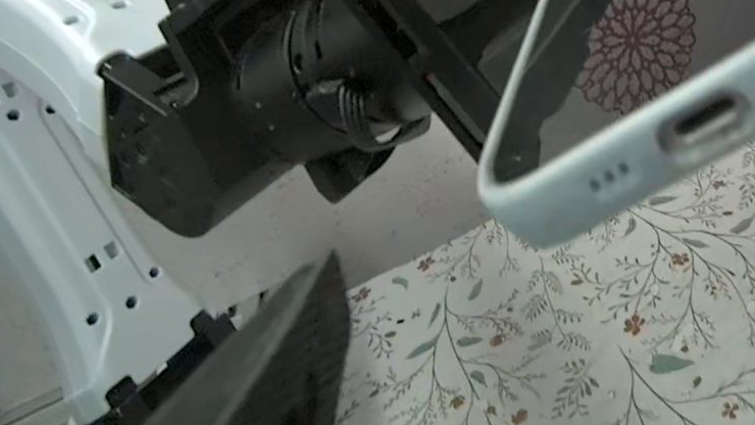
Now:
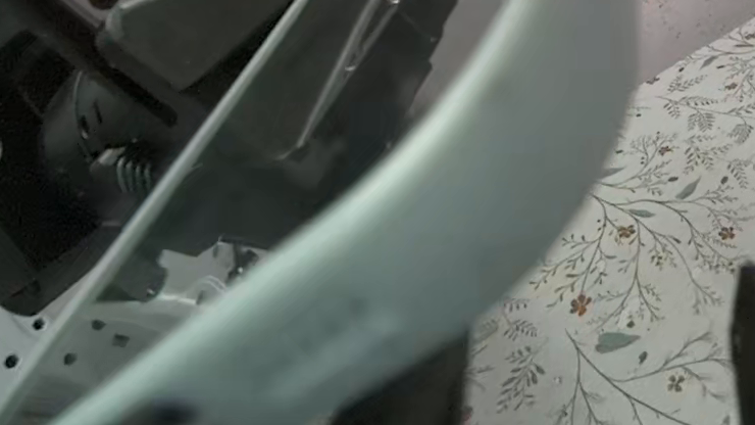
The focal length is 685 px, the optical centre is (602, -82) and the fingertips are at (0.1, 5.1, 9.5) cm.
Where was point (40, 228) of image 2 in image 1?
[226, 155]
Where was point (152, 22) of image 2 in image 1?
out of view
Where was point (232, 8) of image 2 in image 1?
out of view
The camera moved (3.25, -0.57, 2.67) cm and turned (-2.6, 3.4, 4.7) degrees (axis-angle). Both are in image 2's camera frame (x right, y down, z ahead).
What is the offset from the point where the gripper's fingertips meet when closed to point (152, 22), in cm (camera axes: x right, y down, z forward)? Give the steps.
Match in image 1: out of view, so can't triangulate
Estimated depth: about 13.6 cm
Right of the camera: about -8.9 cm
Down from the camera: about 1.9 cm
From the fingertips = (right, down, depth) - fingertips = (-8.9, 1.9, 13.6) - (0.1, 5.1, 9.5) = (-9.0, -3.2, 4.1) cm
Would the fingertips close on that exact spot? no
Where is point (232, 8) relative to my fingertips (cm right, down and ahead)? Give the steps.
Match in image 1: out of view, so can't triangulate
Estimated depth: about 13.5 cm
Right of the camera = (x - centre x) * depth / focal length = (232 - 602) * 13.5 / 685 = -7.3 cm
Down from the camera = (y - centre y) * depth / focal length = (8 - (-82)) * 13.5 / 685 = 1.8 cm
From the fingertips = (right, down, depth) - fingertips = (-7.3, 1.8, 13.5) - (0.1, 5.1, 9.5) = (-7.4, -3.3, 4.0) cm
Would the fingertips close on that exact spot? no
